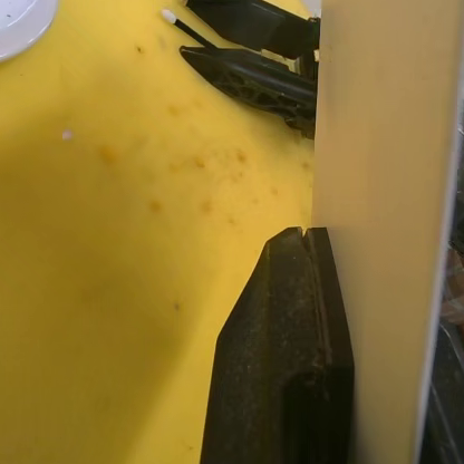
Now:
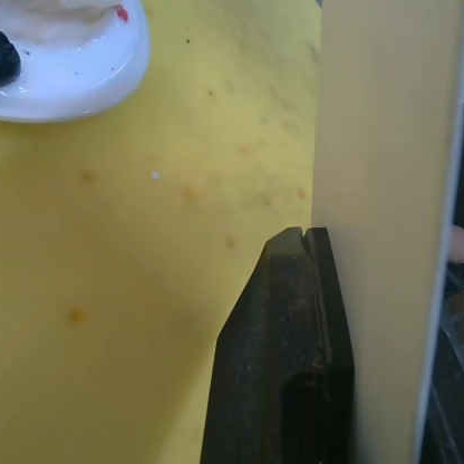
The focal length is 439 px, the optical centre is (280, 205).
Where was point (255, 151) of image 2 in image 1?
[190, 111]
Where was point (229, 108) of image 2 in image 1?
[160, 66]
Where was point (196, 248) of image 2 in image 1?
[114, 213]
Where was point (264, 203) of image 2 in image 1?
[197, 166]
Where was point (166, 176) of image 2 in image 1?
[80, 137]
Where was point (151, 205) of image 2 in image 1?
[59, 168]
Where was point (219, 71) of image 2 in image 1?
[149, 26]
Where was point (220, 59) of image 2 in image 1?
[151, 13]
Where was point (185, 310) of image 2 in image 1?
[97, 278]
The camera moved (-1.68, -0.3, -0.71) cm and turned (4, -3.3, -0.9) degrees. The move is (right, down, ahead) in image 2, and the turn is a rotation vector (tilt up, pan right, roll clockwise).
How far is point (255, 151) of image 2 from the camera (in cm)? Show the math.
Same point in image 1: (190, 111)
Lens distortion: small
Without the rotation = (190, 111) rotated by (-4, 3.3, 0.9) degrees = (218, 142)
Shift in x = 218 - 255 = -37 px
Pixels from centre = 218 - 280 = -62 px
Depth = (focal length · move right - pixels from centre · move ahead) / shift = (439 · (-1.68) - (-62) · (-0.71)) / (-37) = (-737.52 - 44.02) / (-37) = -781.54 / (-37) = 21.1 cm
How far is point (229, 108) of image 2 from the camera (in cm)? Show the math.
Same point in image 1: (160, 66)
Lens distortion: small
Without the rotation = (160, 66) rotated by (-4, 3.3, 0.9) degrees = (191, 99)
Shift in x = 191 - 229 = -38 px
Pixels from centre = 191 - 280 = -89 px
Depth = (focal length · move right - pixels from centre · move ahead) / shift = (439 · (-1.68) - (-89) · (-0.71)) / (-38) = (-737.52 - 63.19) / (-38) = -800.71 / (-38) = 21.1 cm
